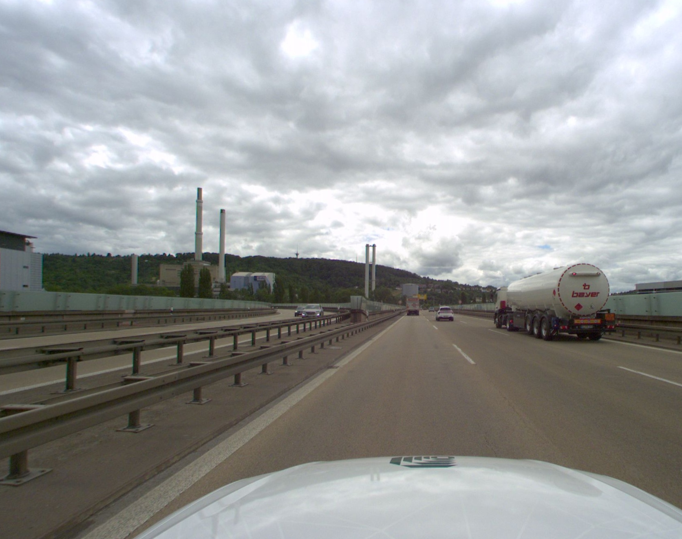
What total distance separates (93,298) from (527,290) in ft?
84.7

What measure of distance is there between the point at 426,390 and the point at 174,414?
3990 millimetres

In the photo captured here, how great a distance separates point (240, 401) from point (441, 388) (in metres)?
3.50

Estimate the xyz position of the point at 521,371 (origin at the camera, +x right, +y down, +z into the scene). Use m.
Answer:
(4.22, 2.32, 8.45)

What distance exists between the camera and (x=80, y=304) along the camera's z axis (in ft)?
88.0

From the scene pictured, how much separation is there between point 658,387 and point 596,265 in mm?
9869

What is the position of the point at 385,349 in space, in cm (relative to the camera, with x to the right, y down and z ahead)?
(172, 292, 1446)

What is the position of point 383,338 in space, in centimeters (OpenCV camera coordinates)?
(221, 342, 1954)

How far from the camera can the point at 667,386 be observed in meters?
6.20

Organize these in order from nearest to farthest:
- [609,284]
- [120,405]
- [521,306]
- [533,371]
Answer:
[120,405] < [533,371] < [609,284] < [521,306]

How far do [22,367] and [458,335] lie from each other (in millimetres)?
17785

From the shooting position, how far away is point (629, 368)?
26.9 feet

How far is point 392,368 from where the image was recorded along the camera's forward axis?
9634 mm

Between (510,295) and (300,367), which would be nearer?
(300,367)

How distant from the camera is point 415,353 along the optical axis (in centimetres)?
1272

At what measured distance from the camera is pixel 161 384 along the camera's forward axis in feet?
16.3

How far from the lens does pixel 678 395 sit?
5.51 metres

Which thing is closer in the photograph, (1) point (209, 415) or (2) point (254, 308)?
(1) point (209, 415)

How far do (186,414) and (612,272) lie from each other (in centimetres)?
1586

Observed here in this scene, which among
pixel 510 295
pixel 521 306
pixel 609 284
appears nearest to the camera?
pixel 609 284

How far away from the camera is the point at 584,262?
47.9 ft

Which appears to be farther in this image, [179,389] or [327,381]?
[327,381]

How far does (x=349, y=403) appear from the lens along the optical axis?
630 cm
